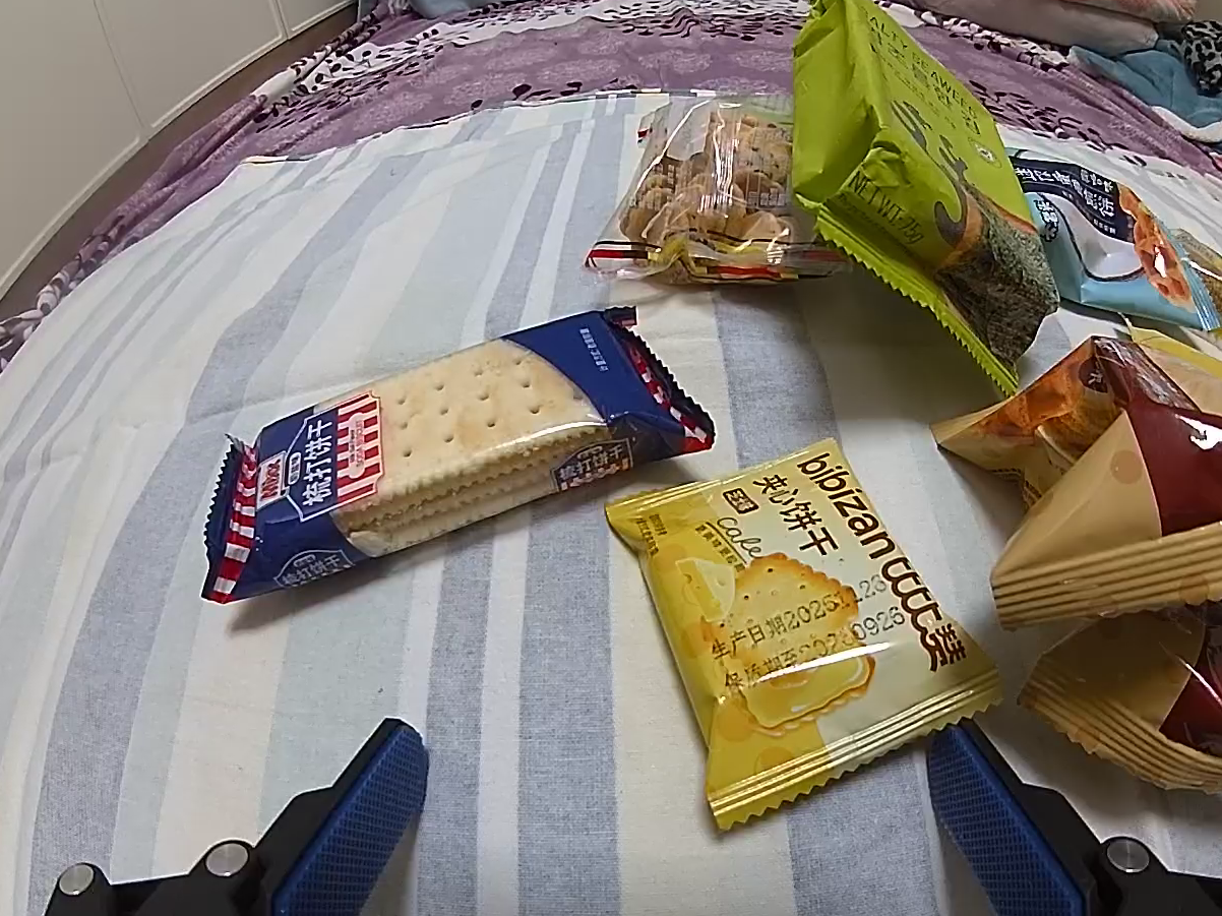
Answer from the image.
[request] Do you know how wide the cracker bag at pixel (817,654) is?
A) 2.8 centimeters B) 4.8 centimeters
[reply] B
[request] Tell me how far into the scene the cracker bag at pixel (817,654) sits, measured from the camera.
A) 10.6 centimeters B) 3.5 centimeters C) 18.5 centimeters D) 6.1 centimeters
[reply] A
